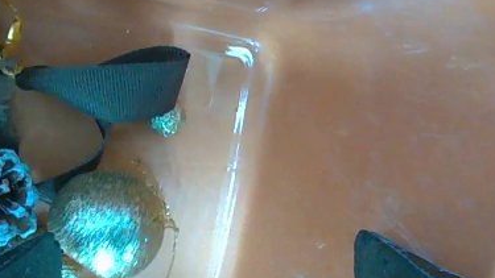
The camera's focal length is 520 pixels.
Query: I'm wondering whether the gold ball at (107, 222) is less wide than 4 inches. Yes or no?
Result: yes
